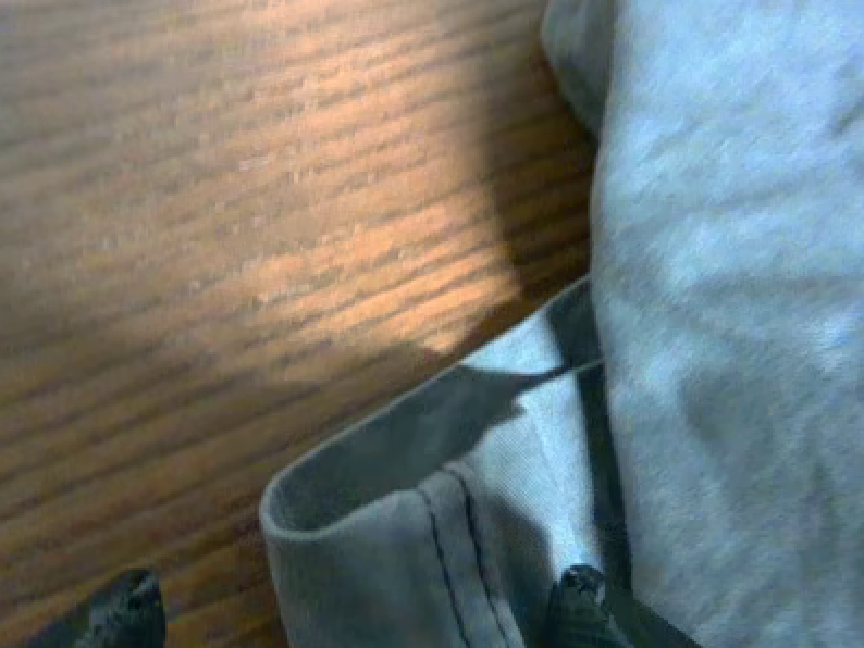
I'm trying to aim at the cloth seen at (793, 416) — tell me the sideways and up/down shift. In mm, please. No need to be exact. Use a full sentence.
Centering the claw on the cloth seen at (793, 416) means moving it 56 millimetres to the right and 26 millimetres up.

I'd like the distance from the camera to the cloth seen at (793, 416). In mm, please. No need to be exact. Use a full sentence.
The camera's distance to the cloth seen at (793, 416) comes out to 90 millimetres.

